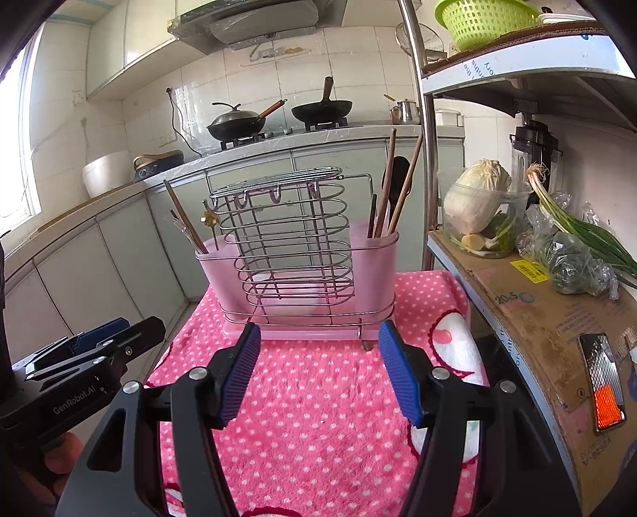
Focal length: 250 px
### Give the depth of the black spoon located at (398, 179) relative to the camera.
25.9 centimetres

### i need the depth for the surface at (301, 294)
41.0 centimetres

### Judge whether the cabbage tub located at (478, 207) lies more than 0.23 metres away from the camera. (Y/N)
Y

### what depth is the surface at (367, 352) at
33.2 centimetres

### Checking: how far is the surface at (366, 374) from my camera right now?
29.7 centimetres

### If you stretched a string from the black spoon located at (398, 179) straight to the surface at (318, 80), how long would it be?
143.7 centimetres

